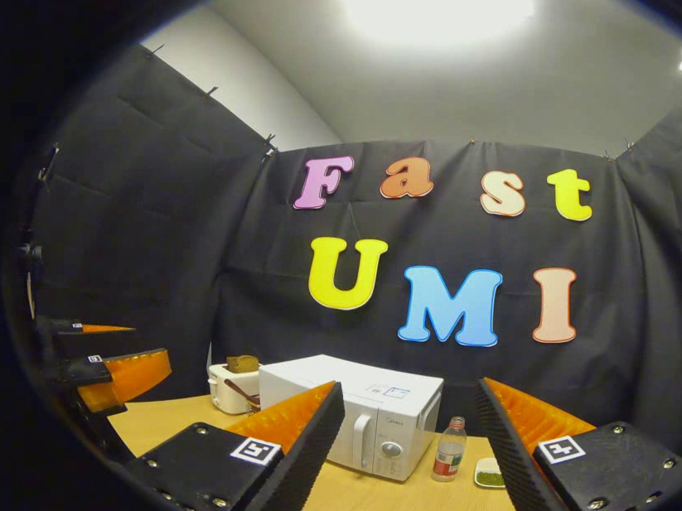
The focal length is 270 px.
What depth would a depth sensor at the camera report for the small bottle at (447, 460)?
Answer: 37.8 centimetres
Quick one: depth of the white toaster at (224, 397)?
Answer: 65.6 centimetres
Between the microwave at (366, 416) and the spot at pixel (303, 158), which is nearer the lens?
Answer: the microwave at (366, 416)
